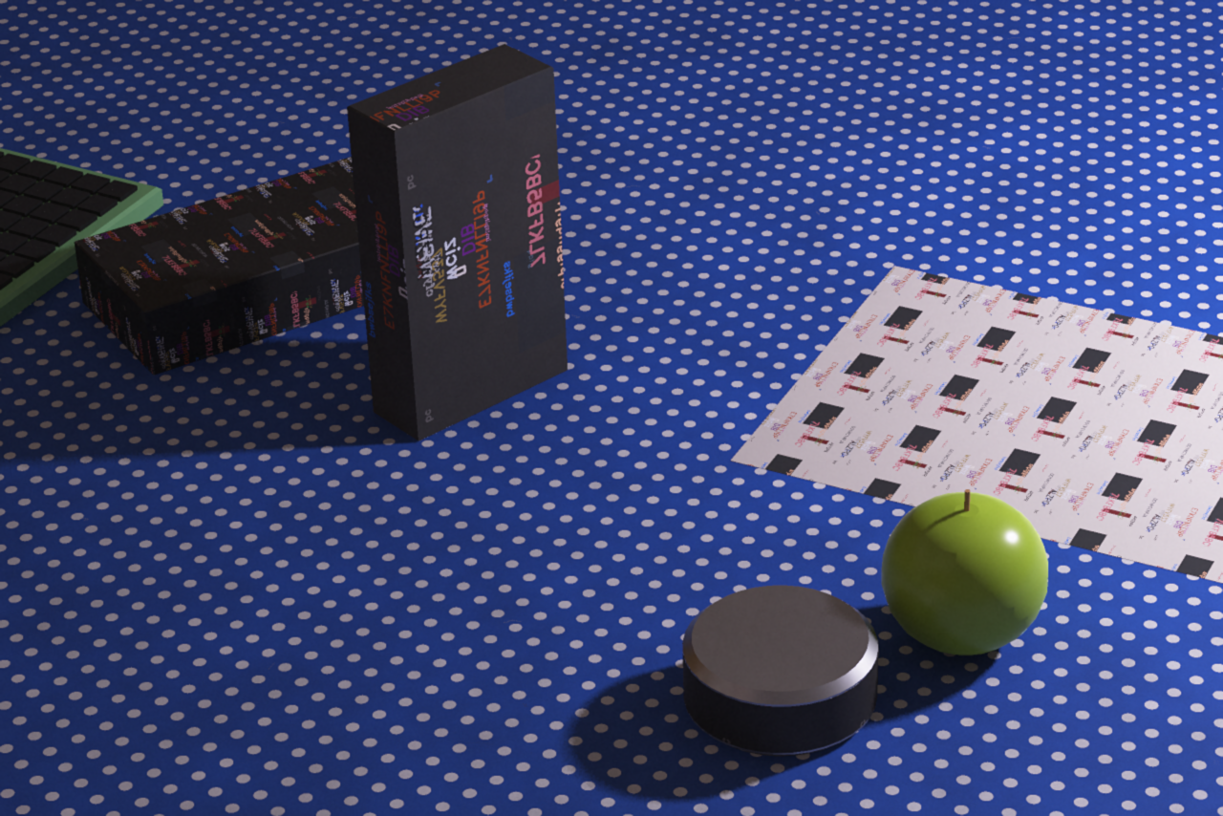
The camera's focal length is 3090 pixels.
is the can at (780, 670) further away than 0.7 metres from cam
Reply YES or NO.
YES
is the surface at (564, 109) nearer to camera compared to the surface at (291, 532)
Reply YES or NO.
NO
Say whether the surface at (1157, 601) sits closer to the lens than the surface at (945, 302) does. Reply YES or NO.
YES
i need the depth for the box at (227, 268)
About 1.62 metres from the camera.
